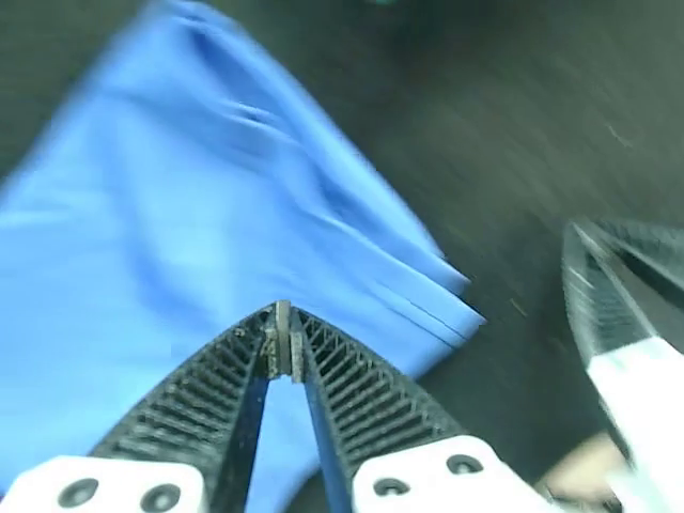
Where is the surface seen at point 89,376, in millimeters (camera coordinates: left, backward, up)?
(98, -197, -51)

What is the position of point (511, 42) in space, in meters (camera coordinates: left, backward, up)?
(-0.066, -0.178, 0.076)

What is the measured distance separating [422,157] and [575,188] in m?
0.059

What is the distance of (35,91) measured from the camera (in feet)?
0.600

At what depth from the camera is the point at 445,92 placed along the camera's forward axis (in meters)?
0.180

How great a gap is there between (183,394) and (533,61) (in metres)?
0.164

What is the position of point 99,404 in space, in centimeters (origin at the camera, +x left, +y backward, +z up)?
(9.4, -19.8, -6.3)

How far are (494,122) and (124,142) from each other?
0.458 ft

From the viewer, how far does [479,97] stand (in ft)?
0.590

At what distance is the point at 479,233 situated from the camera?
7.33 inches

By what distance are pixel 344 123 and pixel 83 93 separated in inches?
3.88

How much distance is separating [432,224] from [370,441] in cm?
11.3

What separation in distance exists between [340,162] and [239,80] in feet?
0.159

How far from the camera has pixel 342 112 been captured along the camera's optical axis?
0.594 feet

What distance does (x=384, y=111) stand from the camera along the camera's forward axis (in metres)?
0.181

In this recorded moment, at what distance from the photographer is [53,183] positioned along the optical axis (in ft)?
0.618

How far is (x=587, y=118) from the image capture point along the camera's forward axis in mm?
181

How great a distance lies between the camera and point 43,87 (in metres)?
0.183
